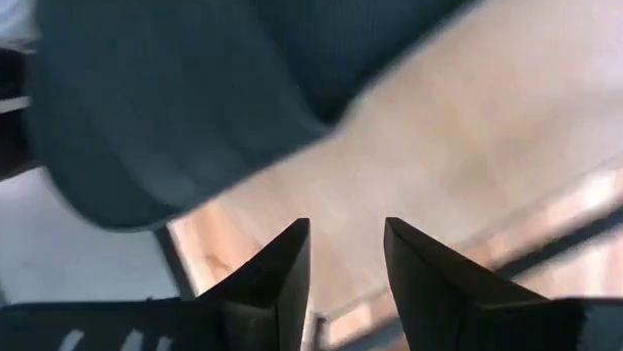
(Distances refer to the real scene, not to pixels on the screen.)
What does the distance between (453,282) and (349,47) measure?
13.1 cm

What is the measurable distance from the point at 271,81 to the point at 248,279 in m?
0.131

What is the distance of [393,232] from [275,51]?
0.117m

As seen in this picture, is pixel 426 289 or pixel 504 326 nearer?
pixel 504 326

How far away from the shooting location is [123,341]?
3.6 centimetres

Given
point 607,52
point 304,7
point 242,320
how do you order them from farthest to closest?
point 607,52
point 304,7
point 242,320

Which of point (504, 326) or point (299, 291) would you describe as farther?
point (299, 291)

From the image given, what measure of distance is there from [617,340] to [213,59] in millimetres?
183

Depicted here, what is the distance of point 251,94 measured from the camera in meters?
0.181

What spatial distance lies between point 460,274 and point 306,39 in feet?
0.442

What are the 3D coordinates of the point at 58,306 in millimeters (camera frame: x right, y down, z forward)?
(-27, 14, 35)

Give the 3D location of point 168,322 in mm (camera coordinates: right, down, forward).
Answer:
(-15, 16, 35)

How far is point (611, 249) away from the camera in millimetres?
331

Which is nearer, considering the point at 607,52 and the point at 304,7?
the point at 304,7

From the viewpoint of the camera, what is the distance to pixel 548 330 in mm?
39

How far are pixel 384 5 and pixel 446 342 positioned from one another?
0.478 ft

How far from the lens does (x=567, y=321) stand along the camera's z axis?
0.036 m

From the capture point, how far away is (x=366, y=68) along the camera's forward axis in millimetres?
167

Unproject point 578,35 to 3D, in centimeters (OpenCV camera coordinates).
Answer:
(15.0, -7.8, 18.0)

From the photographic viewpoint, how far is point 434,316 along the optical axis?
69mm

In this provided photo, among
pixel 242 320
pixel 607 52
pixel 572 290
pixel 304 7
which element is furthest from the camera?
pixel 572 290

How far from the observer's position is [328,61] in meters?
0.167

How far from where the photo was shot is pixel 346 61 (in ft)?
0.546
